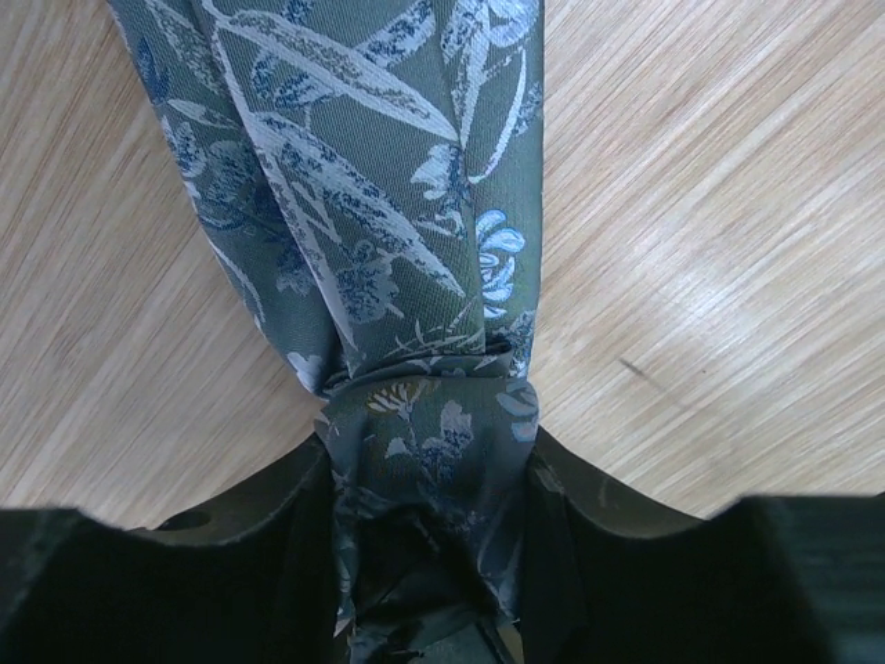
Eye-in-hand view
required lateral move for the fabric near (x=354, y=139):
left
